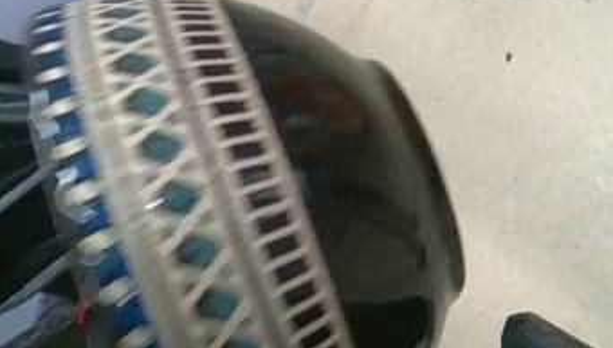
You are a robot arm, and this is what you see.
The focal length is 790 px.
Looking through the camera, the spot at pixel 136,242 is about 10.6 cm away.
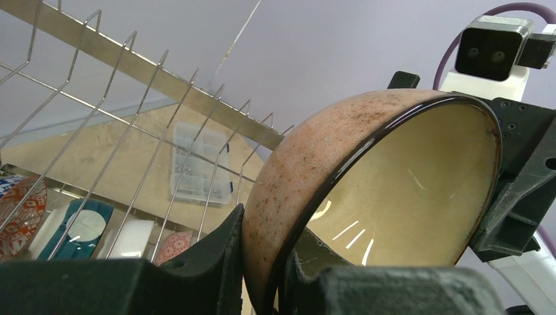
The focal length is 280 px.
Looking through the camera, the spot at pixel 335,50 is about 67.4 cm away.
